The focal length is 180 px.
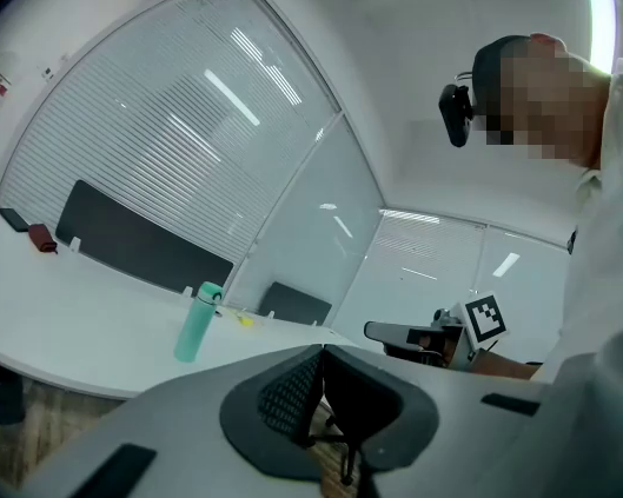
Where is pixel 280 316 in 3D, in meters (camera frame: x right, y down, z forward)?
(-0.229, 0.491, 1.244)

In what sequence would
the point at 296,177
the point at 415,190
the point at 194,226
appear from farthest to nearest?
the point at 415,190 → the point at 296,177 → the point at 194,226

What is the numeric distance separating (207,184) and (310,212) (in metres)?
0.689

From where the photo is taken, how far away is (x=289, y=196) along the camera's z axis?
1.099 metres

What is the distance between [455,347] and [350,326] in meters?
1.711

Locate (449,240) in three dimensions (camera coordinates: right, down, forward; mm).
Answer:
(1381, -100, 1502)

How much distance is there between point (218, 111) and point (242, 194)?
1.430ft

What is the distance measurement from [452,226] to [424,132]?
66.43 inches

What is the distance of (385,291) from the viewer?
1.671m

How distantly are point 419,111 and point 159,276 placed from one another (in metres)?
3.210

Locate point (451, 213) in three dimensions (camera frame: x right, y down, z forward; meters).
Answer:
(1.479, -0.398, 1.564)

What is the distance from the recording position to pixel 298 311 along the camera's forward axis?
137.0cm

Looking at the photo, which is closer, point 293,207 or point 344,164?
point 293,207

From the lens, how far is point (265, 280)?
111.3cm

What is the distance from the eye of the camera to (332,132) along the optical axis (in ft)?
3.990

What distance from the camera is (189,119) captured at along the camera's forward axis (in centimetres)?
61.7

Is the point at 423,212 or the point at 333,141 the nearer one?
the point at 333,141

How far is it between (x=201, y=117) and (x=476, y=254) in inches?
88.90

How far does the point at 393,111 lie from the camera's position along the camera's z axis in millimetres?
1720

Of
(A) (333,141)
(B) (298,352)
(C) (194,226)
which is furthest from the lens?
(A) (333,141)

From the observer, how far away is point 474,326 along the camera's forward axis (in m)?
0.149

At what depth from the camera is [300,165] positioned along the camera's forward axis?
1.105m
